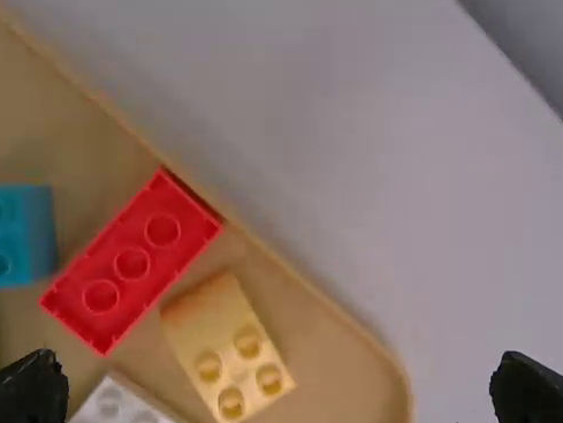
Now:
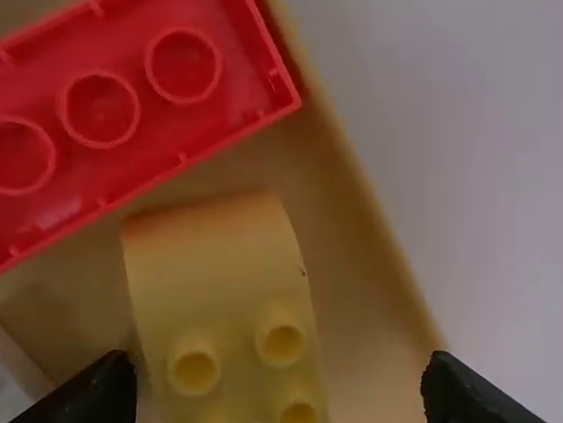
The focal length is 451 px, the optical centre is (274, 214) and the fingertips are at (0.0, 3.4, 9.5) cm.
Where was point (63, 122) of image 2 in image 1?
[118, 275]
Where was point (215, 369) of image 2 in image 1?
[222, 369]
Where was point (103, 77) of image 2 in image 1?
[129, 249]
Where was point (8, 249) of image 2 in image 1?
[111, 339]
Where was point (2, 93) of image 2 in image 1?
[90, 271]
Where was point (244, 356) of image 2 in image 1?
[236, 360]
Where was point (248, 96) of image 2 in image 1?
[197, 233]
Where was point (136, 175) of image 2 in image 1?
[157, 288]
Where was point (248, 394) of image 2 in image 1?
[245, 379]
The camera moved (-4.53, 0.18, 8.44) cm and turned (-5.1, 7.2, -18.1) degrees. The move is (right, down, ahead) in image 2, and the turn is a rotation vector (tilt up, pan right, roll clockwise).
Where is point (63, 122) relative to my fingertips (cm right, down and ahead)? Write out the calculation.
In image 1: (118, 275)
Lens distortion: small
Corrected for the turn = (118, 275) rotated by (5.1, -7.2, 18.1) degrees = (47, 174)
Shift in y = 174 − 122 = 52 px
Pixels from centre = 174 − 214 = -40 px
Depth = (focal length × move down − pixels from centre × move ahead) ÷ shift = (451 × 0.18 − (-40) × 8.44) ÷ 52 = (81.18 − (-337.6)) ÷ 52 = 418.78 ÷ 52 = 8.1 cm
Right of the camera = (x − centre x) × depth ÷ focal length = (63 − 274) × 8.1 ÷ 451 = -3.8 cm
Down from the camera = (y − centre y) × depth ÷ focal length = (122 − 214) × 8.1 ÷ 451 = -1.7 cm
From the fingertips = (right, down, depth) − fingertips = (-3.8, -1.7, 8.1) − (0.0, 3.4, 9.5) = (-3.8, -5.1, -1.4) cm
Between the fingers? no
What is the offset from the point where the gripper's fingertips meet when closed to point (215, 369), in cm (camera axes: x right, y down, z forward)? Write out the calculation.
In image 1: (222, 369)
Lens distortion: small
Corrected for the turn = (222, 369) rotated by (5.1, -7.2, 18.1) degrees = (126, 297)
Shift in x = 126 − 215 = -89 px
Pixels from centre = 126 − 274 = -148 px
Depth = (focal length × move right − pixels from centre × move ahead) ÷ shift = (451 × (-4.53) − (-148) × 8.44) ÷ (-89) = (-2043.03 − (-1249.12)) ÷ (-89) = -793.91 ÷ (-89) = 8.9 cm
Right of the camera = (x − centre x) × depth ÷ focal length = (215 − 274) × 8.9 ÷ 451 = -1.2 cm
Down from the camera = (y − centre y) × depth ÷ focal length = (369 − 214) × 8.9 ÷ 451 = 3.1 cm
From the fingertips = (right, down, depth) − fingertips = (-1.2, 3.1, 8.9) − (0.0, 3.4, 9.5) = (-1.2, -0.3, -0.6) cm
Between the fingers? yes
